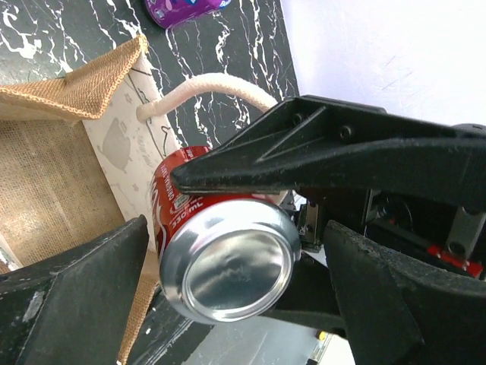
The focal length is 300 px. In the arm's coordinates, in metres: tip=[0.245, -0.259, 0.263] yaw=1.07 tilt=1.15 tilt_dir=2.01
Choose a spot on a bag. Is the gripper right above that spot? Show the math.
Bag: pixel (59, 201)
Where the gripper would land: (233, 222)
Error right in the image ≈ 0.014 m (measured in the arm's xy plane; from this camera angle, the point appears left of the landing spot)
Error up in the image ≈ -0.006 m (measured in the arm's xy plane; from this camera angle, the point appears above the landing spot)
Image right, in the arm's axes = (cos(yaw), sin(yaw)) = (cos(1.07), sin(1.07)) = (0.480, 0.877)
Image up, in the arm's axes = (-sin(yaw), cos(yaw)) = (-0.877, 0.480)
Move = error right × image right + error up × image up = 0.014 × (0.480, 0.877) + (-0.006) × (-0.877, 0.480) = (0.012, 0.009) m
Goal = tip + move = (0.245, -0.259) + (0.012, 0.009) = (0.257, -0.250) m
Distance to move = √(0.012² + 0.009²) = 0.015 m
Lined up (within 0.02 m)? 0.015 < 0.02, so yes
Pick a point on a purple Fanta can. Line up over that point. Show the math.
Purple Fanta can: pixel (168, 13)
Where the gripper would land: (233, 222)
Error right in the image ≈ 0.128 m (measured in the arm's xy plane; from this camera angle, the point appears left of the landing spot)
Error up in the image ≈ 0.222 m
Image right, in the arm's axes = (cos(yaw), sin(yaw)) = (cos(1.07), sin(1.07)) = (0.480, 0.877)
Image up, in the arm's axes = (-sin(yaw), cos(yaw)) = (-0.877, 0.480)
Move = error right × image right + error up × image up = 0.128 × (0.480, 0.877) + 0.222 × (-0.877, 0.480) = (-0.133, 0.219) m
Goal = tip + move = (0.245, -0.259) + (-0.133, 0.219) = (0.112, -0.040) m
Distance to move = √((-0.133)² + 0.219²) = 0.256 m
Lined up to begin with (within 0.02 m)? 0.256 ≥ 0.02, so no
